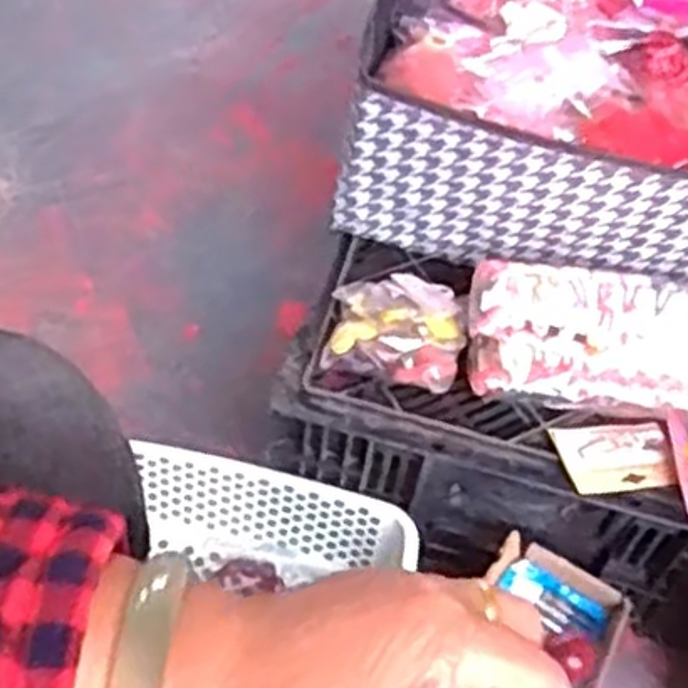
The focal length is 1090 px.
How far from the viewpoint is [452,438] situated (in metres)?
0.806

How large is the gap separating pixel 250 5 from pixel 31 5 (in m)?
0.288

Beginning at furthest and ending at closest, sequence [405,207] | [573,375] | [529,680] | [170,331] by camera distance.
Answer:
[170,331] > [405,207] > [573,375] > [529,680]

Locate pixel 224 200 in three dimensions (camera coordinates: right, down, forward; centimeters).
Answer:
(-13.2, -15.8, 119.9)

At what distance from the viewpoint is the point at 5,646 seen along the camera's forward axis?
26.9cm

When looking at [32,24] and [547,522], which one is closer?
[547,522]

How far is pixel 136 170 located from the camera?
3.990 feet

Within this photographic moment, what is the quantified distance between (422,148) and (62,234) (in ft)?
1.686

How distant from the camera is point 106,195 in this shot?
119.8 centimetres

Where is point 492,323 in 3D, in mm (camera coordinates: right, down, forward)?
(104, -15, 768)

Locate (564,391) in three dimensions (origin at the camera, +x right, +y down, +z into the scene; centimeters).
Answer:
(15.6, 3.4, 77.4)

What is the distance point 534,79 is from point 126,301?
0.512 meters

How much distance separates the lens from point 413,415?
0.809m

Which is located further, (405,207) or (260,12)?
(260,12)

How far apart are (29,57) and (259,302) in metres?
0.496

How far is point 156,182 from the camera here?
3.988ft

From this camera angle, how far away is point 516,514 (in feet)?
2.756

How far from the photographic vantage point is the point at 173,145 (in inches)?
49.21

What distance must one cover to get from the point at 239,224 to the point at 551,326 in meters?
0.496

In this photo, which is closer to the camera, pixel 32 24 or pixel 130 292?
pixel 130 292

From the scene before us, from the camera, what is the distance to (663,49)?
2.727ft

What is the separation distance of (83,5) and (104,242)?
0.435m

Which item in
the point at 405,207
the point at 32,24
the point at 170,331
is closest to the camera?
the point at 405,207
